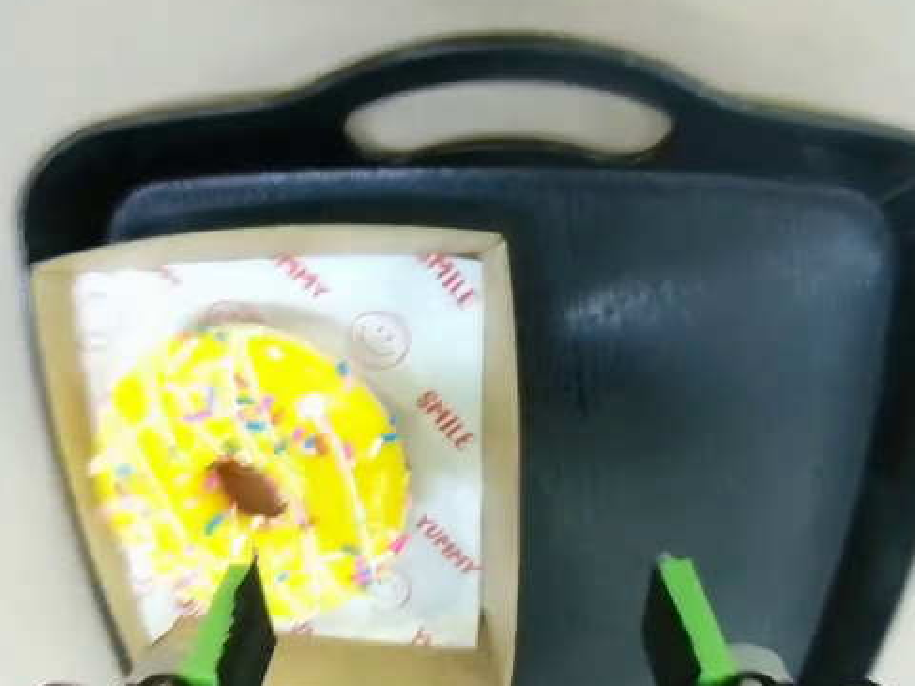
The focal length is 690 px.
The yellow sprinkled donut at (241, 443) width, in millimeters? approximately 93 millimeters
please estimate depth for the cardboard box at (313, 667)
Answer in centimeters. approximately 22.3 centimeters
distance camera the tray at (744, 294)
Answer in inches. approximately 7.5 inches
